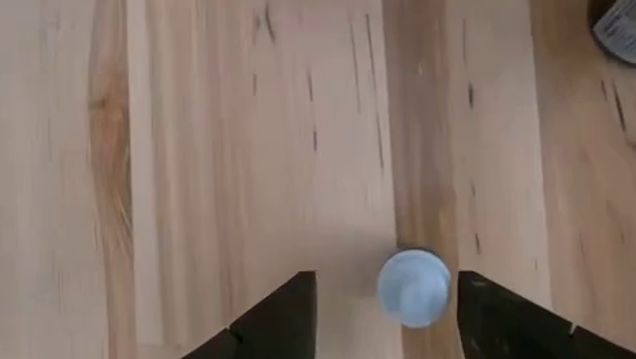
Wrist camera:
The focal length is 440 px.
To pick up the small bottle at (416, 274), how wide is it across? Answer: roughly 1.8cm
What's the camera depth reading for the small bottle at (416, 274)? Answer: About 11.2cm from the camera.
